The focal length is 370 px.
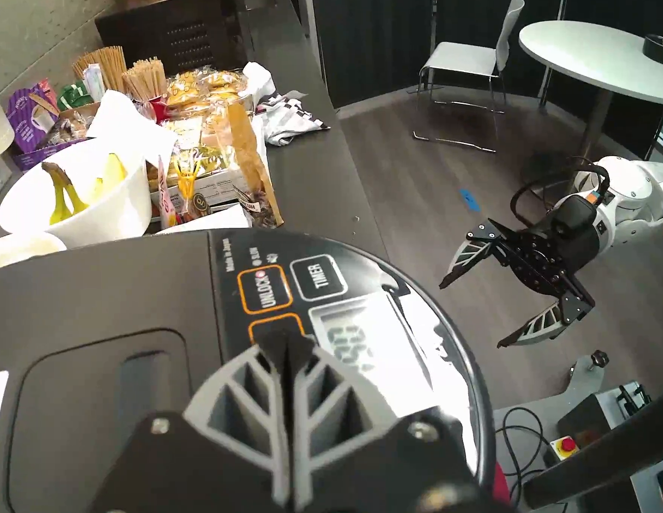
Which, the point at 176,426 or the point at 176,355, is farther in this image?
the point at 176,355

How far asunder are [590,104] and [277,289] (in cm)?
321.2

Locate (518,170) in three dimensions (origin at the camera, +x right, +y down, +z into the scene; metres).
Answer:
(1.159, -0.528, 2.236)

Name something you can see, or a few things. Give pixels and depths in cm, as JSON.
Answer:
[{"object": "orange-rimmed button", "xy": [273, 327], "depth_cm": 12.6}]

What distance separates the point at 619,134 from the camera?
90.59 inches

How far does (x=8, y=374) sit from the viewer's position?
109 millimetres

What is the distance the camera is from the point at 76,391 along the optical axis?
107 millimetres

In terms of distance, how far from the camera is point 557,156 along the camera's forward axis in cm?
232.4

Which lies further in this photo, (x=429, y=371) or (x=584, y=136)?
(x=584, y=136)

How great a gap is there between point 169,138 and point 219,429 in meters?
0.747

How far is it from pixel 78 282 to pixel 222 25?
94.1 centimetres

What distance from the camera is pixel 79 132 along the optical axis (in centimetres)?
61.4

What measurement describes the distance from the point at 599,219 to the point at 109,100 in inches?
31.05

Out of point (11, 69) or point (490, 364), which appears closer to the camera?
point (11, 69)

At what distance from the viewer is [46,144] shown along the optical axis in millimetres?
597

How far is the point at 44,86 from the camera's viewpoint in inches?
23.68

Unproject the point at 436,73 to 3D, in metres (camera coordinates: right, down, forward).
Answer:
(0.909, -1.548, 3.037)

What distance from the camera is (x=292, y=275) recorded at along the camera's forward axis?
0.143 meters
